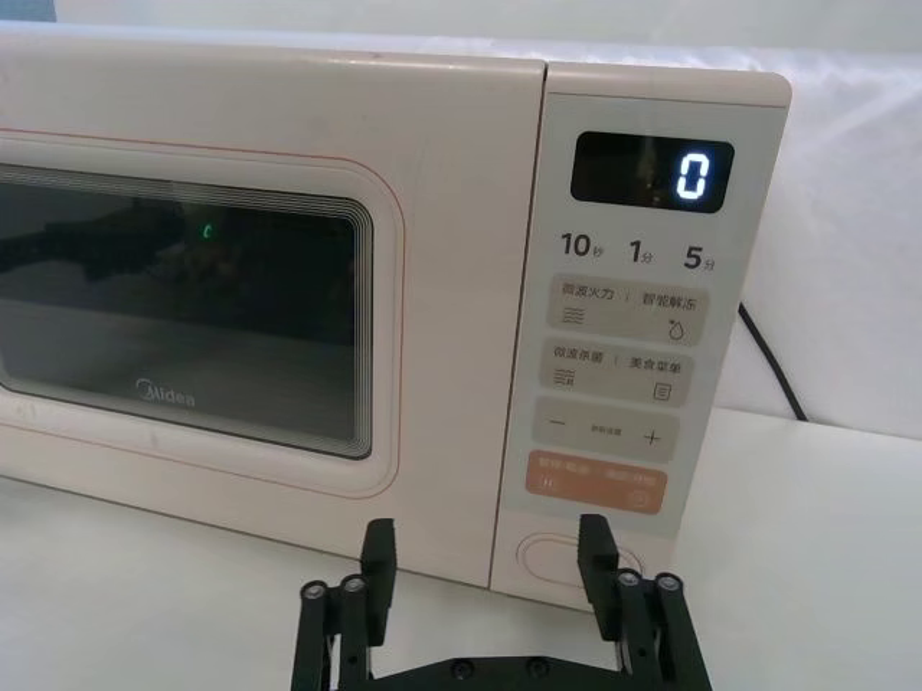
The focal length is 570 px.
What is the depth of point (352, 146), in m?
0.22
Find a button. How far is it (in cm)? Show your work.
Pixel: (625, 432)
Endpoints: (535, 418), (675, 440)
Apparent size = √((675 − 535)² + (440 − 418)²) = 142 px
Real size ≈ 5.8 cm
Distance = focal length × real size / apparent size = 570 × 5.8 / 142 = 23.3 cm
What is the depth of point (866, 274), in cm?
44.9
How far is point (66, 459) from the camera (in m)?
0.33
